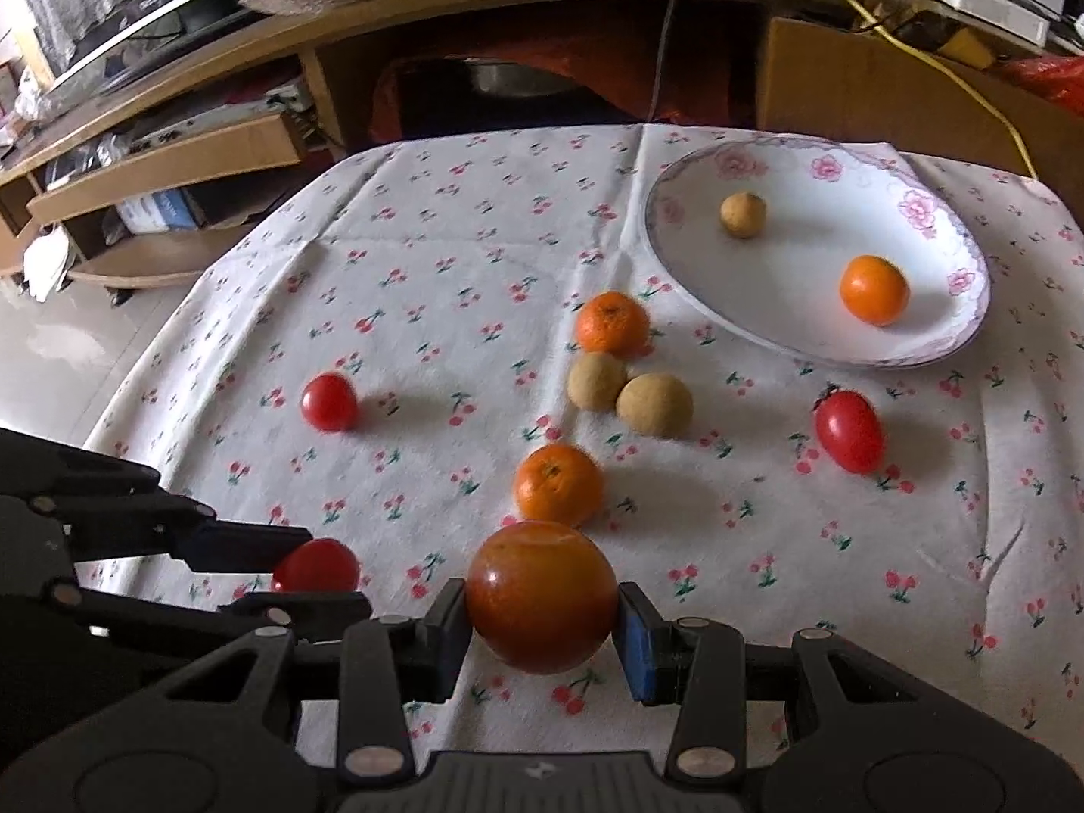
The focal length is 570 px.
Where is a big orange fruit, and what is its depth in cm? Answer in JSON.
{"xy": [540, 585], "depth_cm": 12.0}
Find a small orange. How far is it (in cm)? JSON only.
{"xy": [557, 486], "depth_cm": 19.7}
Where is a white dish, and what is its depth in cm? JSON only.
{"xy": [838, 206], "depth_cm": 26.6}
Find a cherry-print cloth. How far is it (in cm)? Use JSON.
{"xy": [435, 271], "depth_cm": 30.5}
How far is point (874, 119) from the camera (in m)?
0.299
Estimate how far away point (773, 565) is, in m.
0.191
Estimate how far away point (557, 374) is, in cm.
25.0
